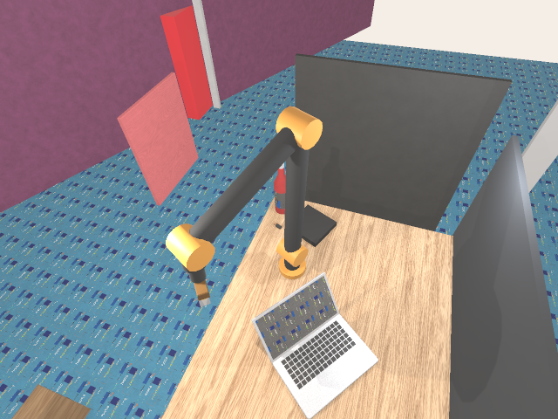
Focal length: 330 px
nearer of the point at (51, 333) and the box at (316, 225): The box at (316, 225)
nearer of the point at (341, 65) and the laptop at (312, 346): The laptop at (312, 346)
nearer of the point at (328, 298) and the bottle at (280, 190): The point at (328, 298)
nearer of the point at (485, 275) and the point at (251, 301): The point at (485, 275)
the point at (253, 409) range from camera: 1.10 m
